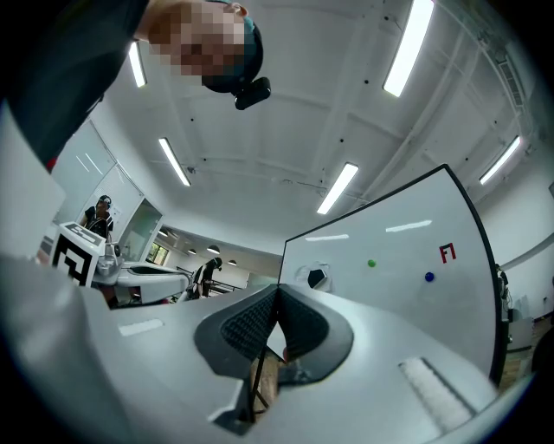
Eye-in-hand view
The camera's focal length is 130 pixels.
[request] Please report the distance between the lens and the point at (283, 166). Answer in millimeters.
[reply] Maybe 2918 millimeters.
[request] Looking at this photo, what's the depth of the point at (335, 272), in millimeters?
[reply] Depth: 609 millimeters.
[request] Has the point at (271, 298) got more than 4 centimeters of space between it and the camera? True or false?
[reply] True.
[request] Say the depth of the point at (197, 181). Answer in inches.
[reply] Close to 142.4 inches.
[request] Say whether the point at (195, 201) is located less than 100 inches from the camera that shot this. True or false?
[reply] False.
